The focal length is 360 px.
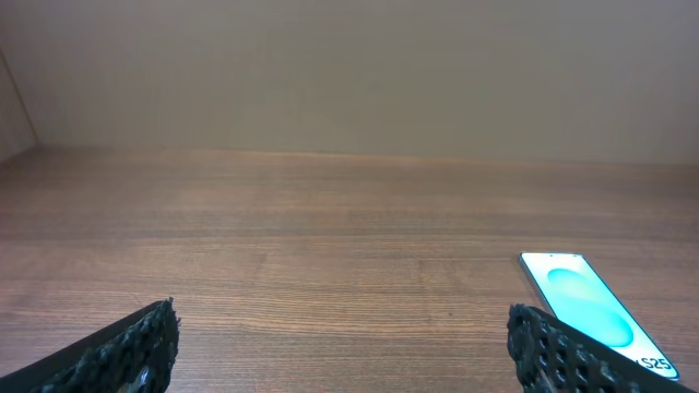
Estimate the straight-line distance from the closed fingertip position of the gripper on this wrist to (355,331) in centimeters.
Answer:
22.1

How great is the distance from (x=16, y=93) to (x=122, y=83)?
18.4 cm

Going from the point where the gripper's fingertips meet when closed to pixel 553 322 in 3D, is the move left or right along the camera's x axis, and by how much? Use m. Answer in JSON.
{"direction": "right", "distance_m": 0.048}

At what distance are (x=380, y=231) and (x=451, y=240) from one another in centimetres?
8.4

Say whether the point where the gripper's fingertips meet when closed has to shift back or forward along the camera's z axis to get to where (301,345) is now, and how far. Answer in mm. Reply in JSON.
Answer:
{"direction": "forward", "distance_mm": 192}

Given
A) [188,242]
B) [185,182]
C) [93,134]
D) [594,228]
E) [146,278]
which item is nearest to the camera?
[146,278]

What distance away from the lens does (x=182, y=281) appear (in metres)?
0.345

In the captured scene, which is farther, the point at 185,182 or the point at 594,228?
the point at 185,182

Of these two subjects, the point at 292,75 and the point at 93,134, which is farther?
the point at 93,134

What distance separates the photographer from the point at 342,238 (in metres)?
0.414

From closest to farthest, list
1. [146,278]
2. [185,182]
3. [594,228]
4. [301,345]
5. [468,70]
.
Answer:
1. [301,345]
2. [146,278]
3. [594,228]
4. [185,182]
5. [468,70]

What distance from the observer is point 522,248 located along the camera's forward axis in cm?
40.8

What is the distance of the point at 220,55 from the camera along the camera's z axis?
1.810 ft

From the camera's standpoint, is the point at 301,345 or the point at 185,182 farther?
the point at 185,182

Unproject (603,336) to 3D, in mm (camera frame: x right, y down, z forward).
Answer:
(212, 116, 293)

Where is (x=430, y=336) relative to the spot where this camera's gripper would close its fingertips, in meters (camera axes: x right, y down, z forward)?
(0.069, 0.084, 0.203)

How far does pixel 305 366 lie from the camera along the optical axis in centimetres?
27.1

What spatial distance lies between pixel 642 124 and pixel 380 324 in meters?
0.599

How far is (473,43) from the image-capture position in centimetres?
53.5

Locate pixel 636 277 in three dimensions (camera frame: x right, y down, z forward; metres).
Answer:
(0.302, 0.085, 0.370)

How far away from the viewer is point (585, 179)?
0.571 meters

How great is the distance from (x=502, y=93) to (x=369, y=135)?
0.227 meters

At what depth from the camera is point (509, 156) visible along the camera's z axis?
628 millimetres

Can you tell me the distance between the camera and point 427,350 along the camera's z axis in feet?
0.940

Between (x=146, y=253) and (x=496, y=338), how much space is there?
35.8 centimetres

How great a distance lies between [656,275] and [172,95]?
27.81 inches

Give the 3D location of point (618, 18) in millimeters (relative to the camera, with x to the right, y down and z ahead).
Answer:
(393, -264, 513)
